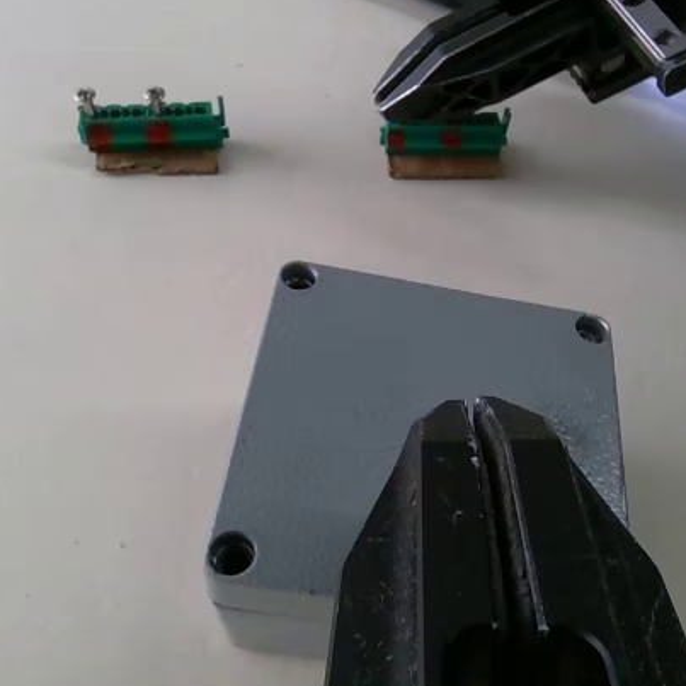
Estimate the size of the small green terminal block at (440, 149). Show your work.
Real span ≈ 4.4 cm
Edges: (389, 156), (505, 142)
Span in pixels = √((505 - 389)² + (156 - 142)²) = 117 px
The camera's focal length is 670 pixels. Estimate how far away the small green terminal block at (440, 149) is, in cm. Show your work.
Distance from the camera = focal length · real span / span in pixels = 670 · 4.4 / 117 = 25.2 cm
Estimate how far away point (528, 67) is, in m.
0.229
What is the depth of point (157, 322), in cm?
20.2
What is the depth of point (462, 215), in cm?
24.6
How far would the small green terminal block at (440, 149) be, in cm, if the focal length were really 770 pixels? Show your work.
Distance from the camera = focal length · real span / span in pixels = 770 · 4.4 / 117 = 29.0 cm
